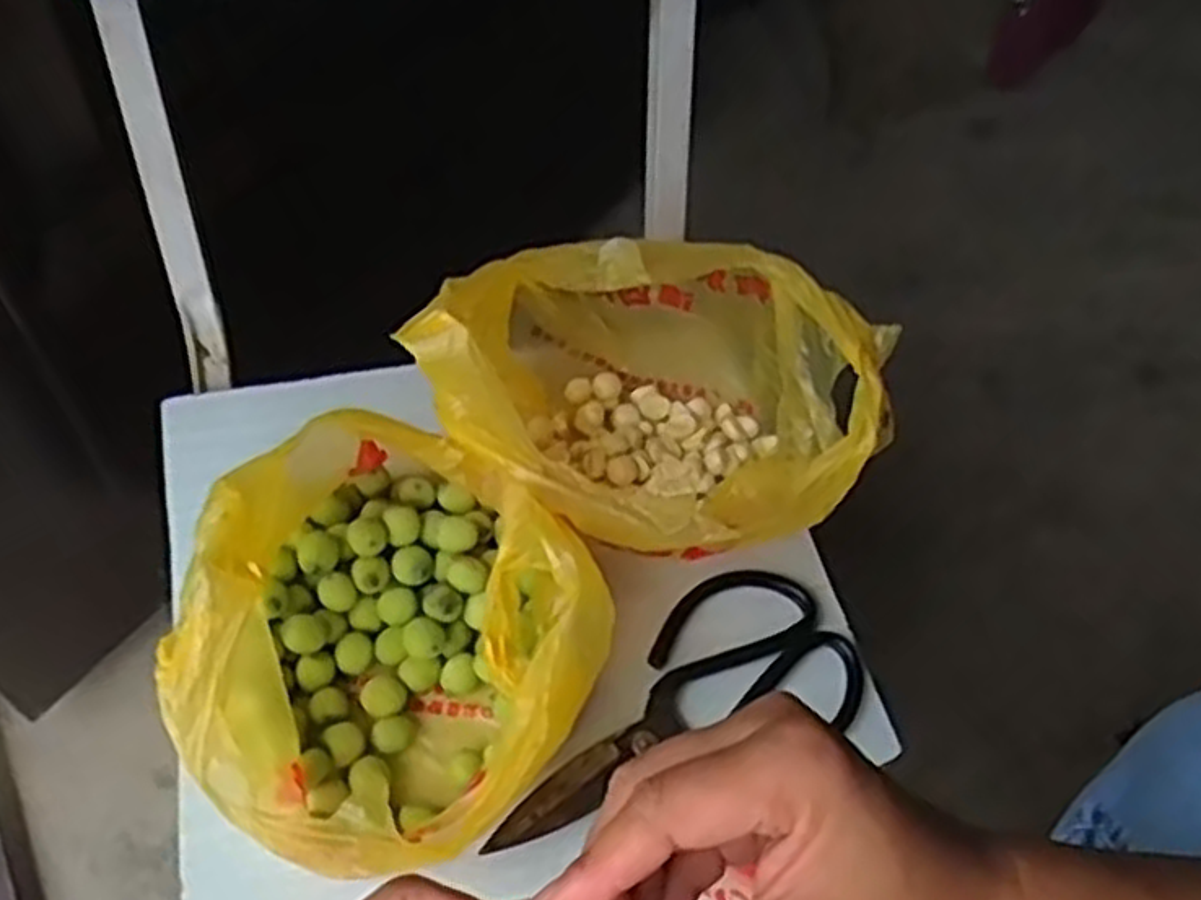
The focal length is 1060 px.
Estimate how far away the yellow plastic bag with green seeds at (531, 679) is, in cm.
45.8
